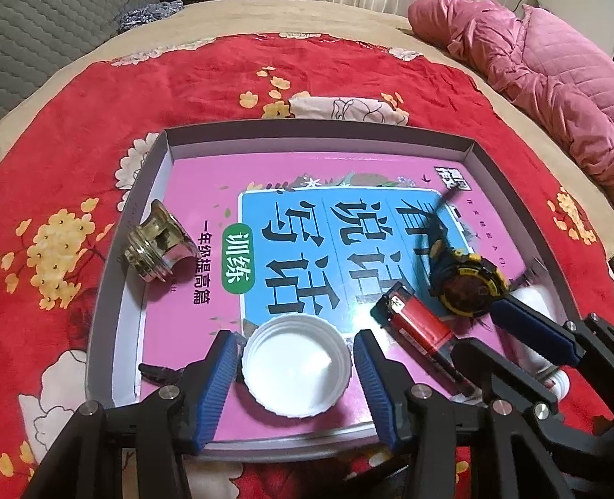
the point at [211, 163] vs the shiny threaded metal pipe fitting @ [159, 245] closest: The shiny threaded metal pipe fitting @ [159, 245]
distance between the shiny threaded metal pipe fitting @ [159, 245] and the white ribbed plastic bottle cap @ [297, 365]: 3.6 in
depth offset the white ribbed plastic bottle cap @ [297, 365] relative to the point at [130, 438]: 2.7 in
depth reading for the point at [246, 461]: 3.2 in
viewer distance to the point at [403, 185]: 8.9 in
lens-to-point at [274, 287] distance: 6.3 in
